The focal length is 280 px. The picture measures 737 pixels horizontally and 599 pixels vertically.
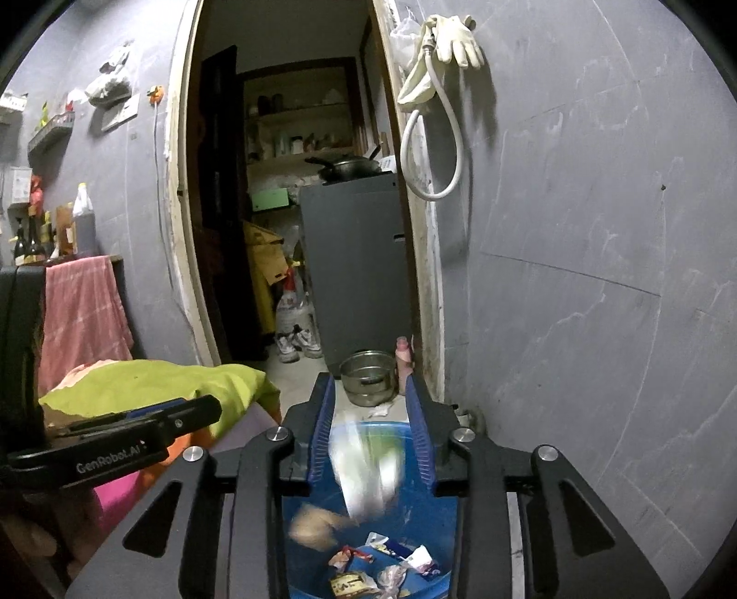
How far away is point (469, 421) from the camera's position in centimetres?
81.4

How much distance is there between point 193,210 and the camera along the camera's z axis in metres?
0.729

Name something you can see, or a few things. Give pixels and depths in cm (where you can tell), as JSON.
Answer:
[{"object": "white-and-green crumpled wrapper", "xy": [369, 466]}, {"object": "steel pot", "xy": [369, 376], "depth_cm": 106.3}]

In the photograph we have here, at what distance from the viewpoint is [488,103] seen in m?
0.485

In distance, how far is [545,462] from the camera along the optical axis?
0.204ft

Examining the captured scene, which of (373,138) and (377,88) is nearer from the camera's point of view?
(377,88)

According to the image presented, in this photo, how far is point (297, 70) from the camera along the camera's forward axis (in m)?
1.572

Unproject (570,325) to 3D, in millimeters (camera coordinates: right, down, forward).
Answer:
(373, 34, 418)

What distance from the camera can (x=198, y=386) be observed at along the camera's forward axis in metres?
0.248

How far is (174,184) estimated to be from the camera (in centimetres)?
62.8

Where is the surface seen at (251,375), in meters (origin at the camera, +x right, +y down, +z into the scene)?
(-0.147, 0.088, 0.336)

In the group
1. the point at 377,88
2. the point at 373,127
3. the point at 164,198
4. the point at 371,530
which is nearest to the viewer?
the point at 371,530

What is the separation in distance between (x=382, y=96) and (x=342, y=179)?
68.3 centimetres

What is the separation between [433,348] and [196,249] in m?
0.810

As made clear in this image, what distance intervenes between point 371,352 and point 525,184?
0.855 metres

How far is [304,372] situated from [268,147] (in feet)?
5.110

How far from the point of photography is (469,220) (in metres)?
0.735

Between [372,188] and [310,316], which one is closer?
[372,188]
